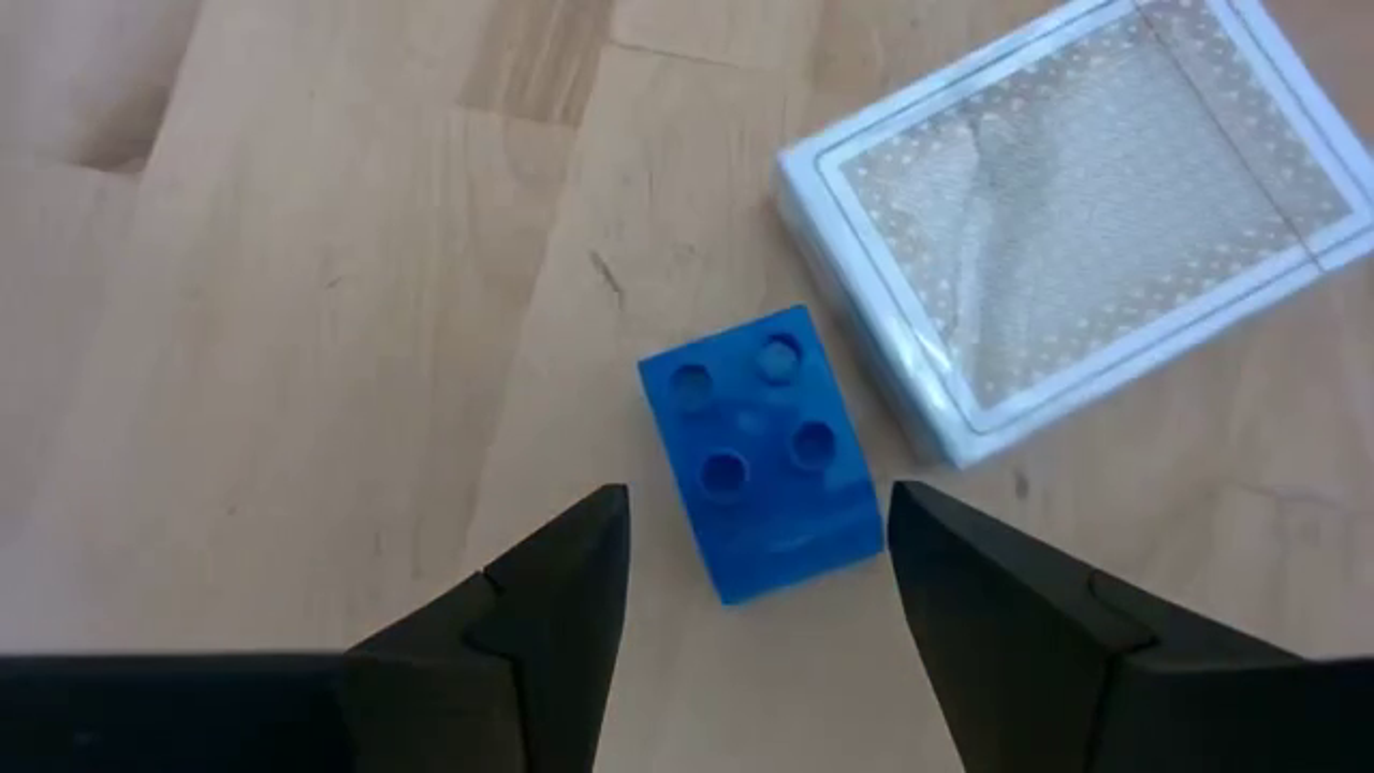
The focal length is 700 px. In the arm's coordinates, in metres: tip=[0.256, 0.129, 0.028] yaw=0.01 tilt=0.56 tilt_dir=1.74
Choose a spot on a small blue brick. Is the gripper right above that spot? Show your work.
Small blue brick: pixel (765, 449)
Going straight down, the gripper lands at: (757, 509)
Gap right in the image ≈ 0.001 m
Gap up in the image ≈ 0.010 m
Image right, in the arm's axes = (cos(yaw), sin(yaw)) = (cos(0.01), sin(0.01)) = (1.000, 0.010)
Image up, in the arm's axes = (-sin(yaw), cos(yaw)) = (-0.010, 1.000)
Move = gap right * image right + gap up * image up = 0.001 * (1.000, 0.010) + 0.010 * (-0.010, 1.000) = (0.001, 0.010) m
Goal = tip + move = (0.256, 0.129) + (0.001, 0.010) = (0.257, 0.139) m
Distance to move = sqrt(0.001^2 + 0.010^2) = 0.010 m
Lined up (within 0.02 m)? 0.010 < 0.02, so yes
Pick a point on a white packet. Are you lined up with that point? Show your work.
White packet: pixel (1074, 215)
Going straight down, the gripper lands at: (757, 509)
Gap right in the image ≈ 0.058 m
Gap up in the image ≈ 0.051 m
Image right, in the arm's axes = (cos(yaw), sin(yaw)) = (cos(0.01), sin(0.01)) = (1.000, 0.010)
Image up, in the arm's axes = (-sin(yaw), cos(yaw)) = (-0.010, 1.000)
Move = gap right * image right + gap up * image up = 0.058 * (1.000, 0.010) + 0.051 * (-0.010, 1.000) = (0.057, 0.052) m
Goal = tip + move = (0.256, 0.129) + (0.057, 0.052) = (0.313, 0.181) m
Distance to move = sqrt(0.057^2 + 0.052^2) = 0.077 m
Lined up (within 0.02 m)? 0.077 >= 0.02, so no
